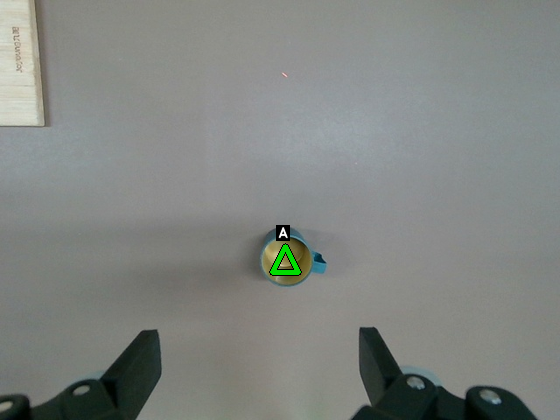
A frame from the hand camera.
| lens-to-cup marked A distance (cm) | 59.6 |
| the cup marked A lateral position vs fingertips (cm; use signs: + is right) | 2.1 |
